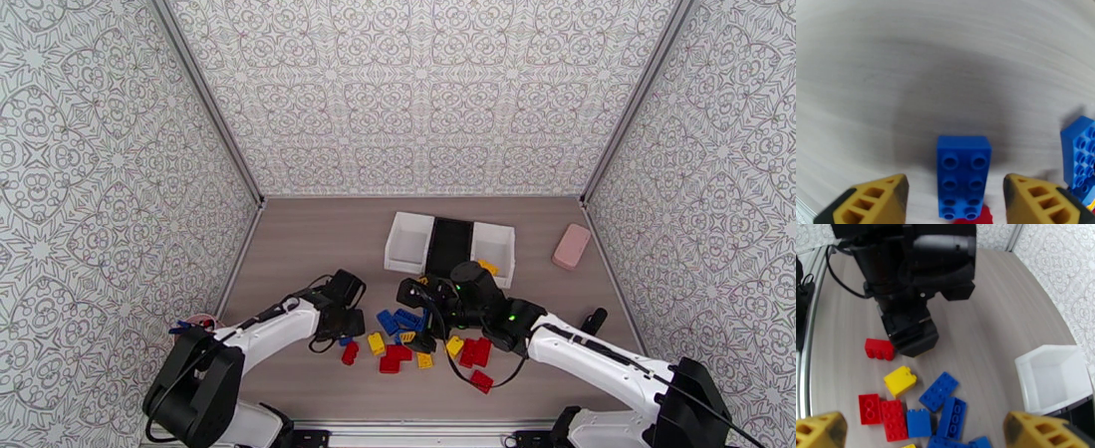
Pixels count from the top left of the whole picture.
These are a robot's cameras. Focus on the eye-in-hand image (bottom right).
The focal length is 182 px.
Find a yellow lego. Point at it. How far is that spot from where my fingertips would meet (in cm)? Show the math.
Where the fingertips would meet: pixel (930, 426), depth ~ 9.0 cm
Yellow lego: pixel (899, 380), depth ~ 26.1 cm
Ahead = object depth - fingertip depth = 26.1 - 9.0 = 17.1 cm
Right of the fingertips ~ -4.2 cm
Down from the fingertips ~ 1.6 cm
Straight-line distance = sqrt(ahead**2 + right**2 + down**2) = sqrt(17.1**2 + (-4.2)**2 + 1.6**2) = 17.7 cm
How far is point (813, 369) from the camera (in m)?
0.27
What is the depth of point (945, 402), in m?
0.26
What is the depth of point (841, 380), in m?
0.27
